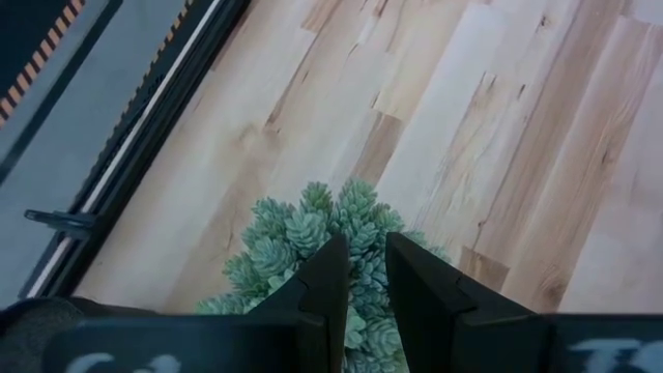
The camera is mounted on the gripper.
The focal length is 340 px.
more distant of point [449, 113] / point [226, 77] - point [226, 77]
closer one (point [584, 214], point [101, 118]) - point [584, 214]
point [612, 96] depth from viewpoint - 29.9 centimetres
